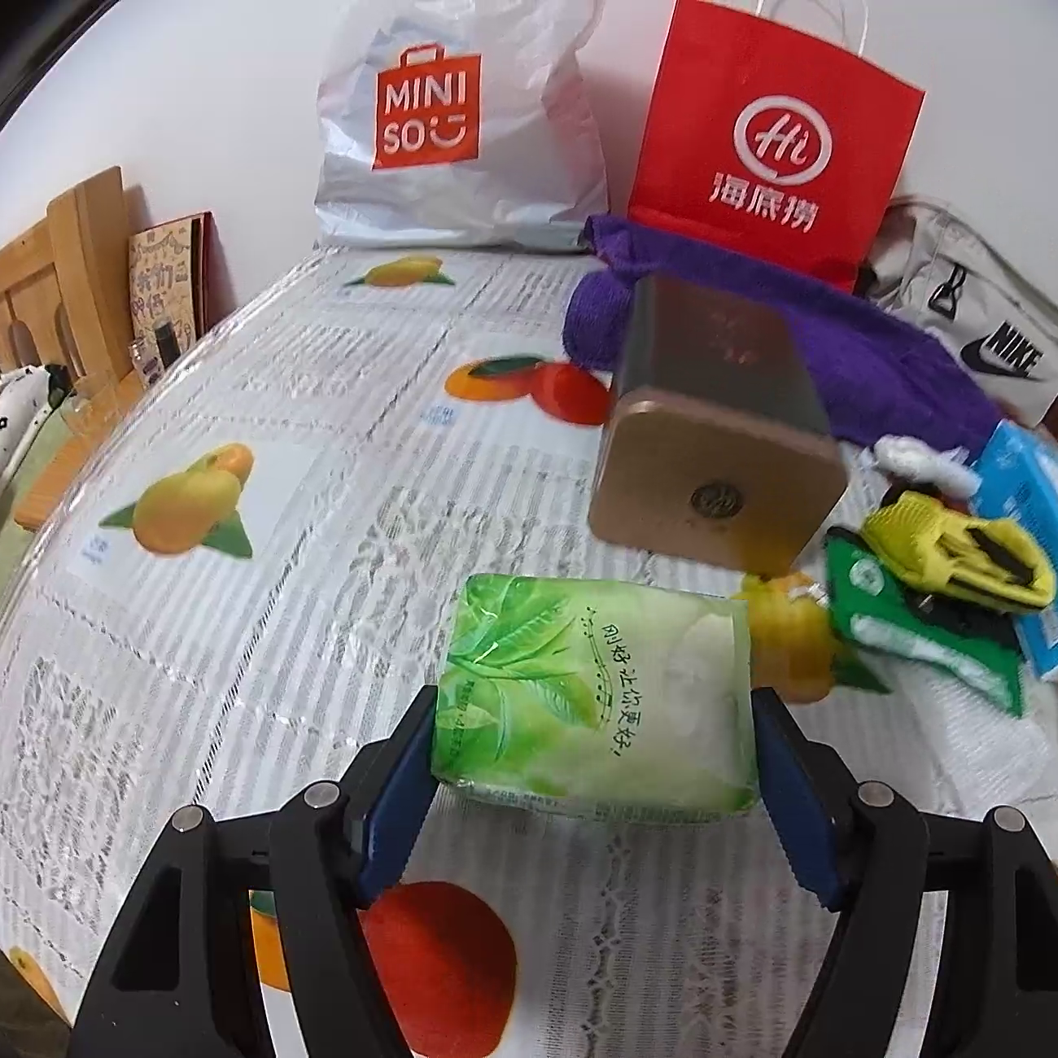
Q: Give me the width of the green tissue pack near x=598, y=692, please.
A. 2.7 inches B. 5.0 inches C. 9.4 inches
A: A. 2.7 inches
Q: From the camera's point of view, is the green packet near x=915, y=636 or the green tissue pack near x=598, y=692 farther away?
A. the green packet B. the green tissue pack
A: A. the green packet
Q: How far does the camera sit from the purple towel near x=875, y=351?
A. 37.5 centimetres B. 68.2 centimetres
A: A. 37.5 centimetres
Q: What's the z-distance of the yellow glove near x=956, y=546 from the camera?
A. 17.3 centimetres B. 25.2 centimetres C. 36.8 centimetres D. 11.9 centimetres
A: A. 17.3 centimetres
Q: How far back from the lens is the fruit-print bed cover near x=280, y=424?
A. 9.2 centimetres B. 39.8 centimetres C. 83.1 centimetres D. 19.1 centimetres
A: D. 19.1 centimetres
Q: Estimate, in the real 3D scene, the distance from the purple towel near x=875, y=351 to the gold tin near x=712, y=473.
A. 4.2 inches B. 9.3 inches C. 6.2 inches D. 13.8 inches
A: D. 13.8 inches
